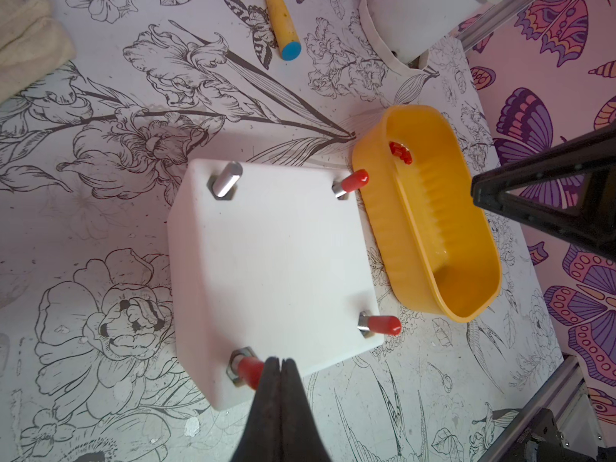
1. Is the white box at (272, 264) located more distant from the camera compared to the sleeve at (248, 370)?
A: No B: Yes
B: Yes
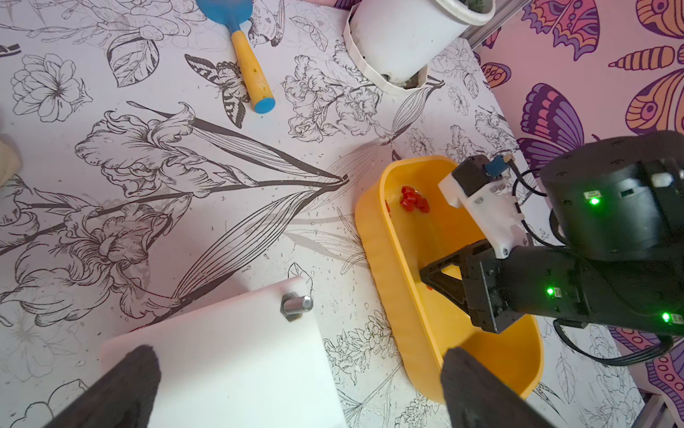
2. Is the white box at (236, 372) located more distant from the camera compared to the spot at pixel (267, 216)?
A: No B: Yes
A: No
